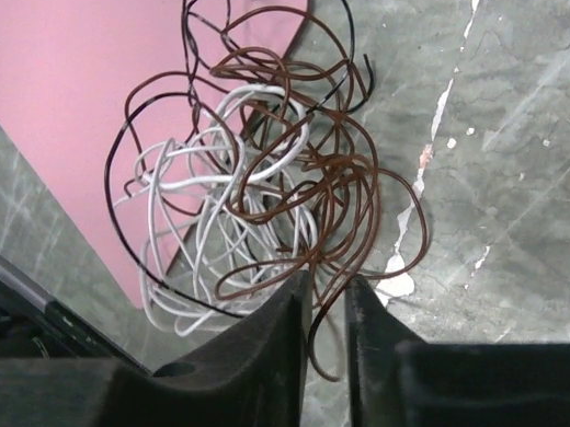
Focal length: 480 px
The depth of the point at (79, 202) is 0.345 metres.
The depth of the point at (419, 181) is 0.196 metres.
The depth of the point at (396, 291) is 0.207 metres.
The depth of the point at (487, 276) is 0.182 metres.
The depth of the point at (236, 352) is 0.085 metres.
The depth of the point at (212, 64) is 0.258 metres.
